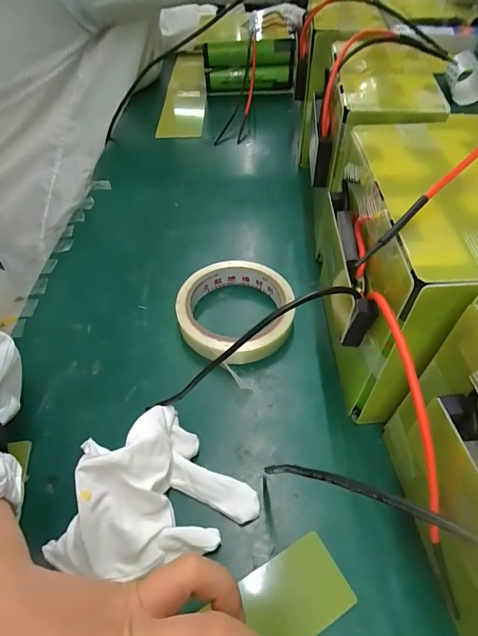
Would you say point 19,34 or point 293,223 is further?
point 19,34

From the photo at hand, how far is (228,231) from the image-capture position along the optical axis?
461mm

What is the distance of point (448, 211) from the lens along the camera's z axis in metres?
0.184

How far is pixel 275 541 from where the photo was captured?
0.227 metres

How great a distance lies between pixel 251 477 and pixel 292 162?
40.6 cm

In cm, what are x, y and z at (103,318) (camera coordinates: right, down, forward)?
(-11.9, 0.0, 33.2)

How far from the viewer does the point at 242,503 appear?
233 millimetres

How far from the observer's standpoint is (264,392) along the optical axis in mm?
288

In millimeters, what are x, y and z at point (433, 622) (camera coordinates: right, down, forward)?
(105, 164, 203)

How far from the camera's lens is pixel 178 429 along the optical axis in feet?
0.827

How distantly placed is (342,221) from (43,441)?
0.255m

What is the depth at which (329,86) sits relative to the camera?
31.3 cm

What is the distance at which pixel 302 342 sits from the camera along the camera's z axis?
0.319 metres

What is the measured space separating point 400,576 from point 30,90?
2.267 ft

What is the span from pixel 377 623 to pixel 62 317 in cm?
31.2

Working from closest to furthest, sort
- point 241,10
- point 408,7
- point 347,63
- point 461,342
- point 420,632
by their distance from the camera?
point 461,342 → point 420,632 → point 347,63 → point 241,10 → point 408,7

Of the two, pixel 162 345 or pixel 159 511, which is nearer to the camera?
pixel 159 511

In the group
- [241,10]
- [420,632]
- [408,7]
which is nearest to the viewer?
[420,632]

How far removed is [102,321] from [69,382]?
0.060 meters

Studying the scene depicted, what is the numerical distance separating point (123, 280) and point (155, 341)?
0.291ft

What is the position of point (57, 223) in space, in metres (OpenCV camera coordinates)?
(-0.315, -0.164, 0.655)

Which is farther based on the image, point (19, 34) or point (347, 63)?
point (19, 34)

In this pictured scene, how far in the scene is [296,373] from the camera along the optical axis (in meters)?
0.302
